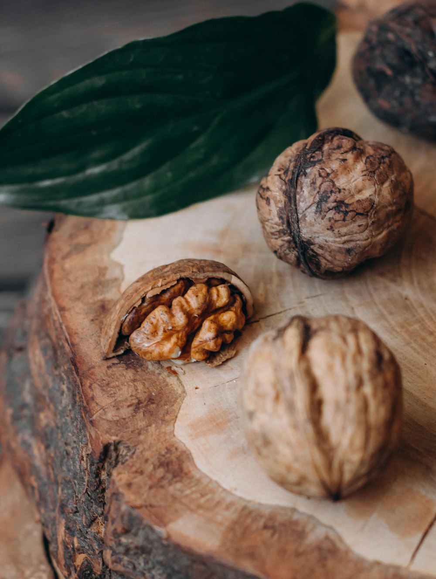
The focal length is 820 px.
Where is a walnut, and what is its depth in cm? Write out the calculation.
Pixel: (321, 404)
Opposite edges: (315, 319), (328, 496)
Size in pixels = sqrt((328 - 315)^2 + (496 - 319)^2) = 177 px
Real size ≈ 3.6 cm
Depth = focal length * real size / size in pixels = 820 * 3.6 / 177 = 16.7 cm
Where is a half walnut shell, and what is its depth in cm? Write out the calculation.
Pixel: (180, 313)
Opposite edges: (103, 332), (251, 297)
Size in pixels = sqrt((251 - 103)^2 + (332 - 297)^2) = 152 px
Real size ≈ 3.7 cm
Depth = focal length * real size / size in pixels = 820 * 3.7 / 152 = 20.0 cm
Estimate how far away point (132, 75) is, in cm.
23.4
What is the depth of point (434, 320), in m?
0.21
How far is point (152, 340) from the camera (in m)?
0.20
